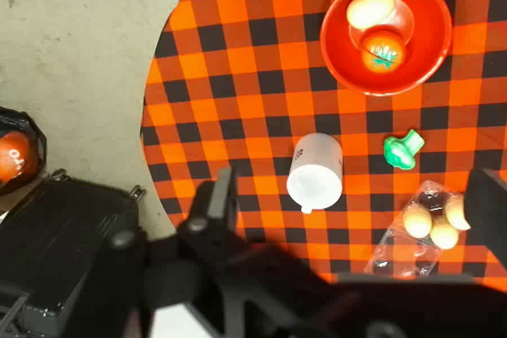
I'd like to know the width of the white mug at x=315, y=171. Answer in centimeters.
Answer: 7.9 centimeters.
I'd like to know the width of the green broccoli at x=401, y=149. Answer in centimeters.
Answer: 5.3 centimeters.
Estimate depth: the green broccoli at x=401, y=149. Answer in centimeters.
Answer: 65.2 centimeters.
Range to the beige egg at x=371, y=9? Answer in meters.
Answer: 0.541 meters.
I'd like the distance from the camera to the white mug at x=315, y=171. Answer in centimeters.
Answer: 61.6 centimeters.
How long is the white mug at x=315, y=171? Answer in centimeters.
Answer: 13.0 centimeters.
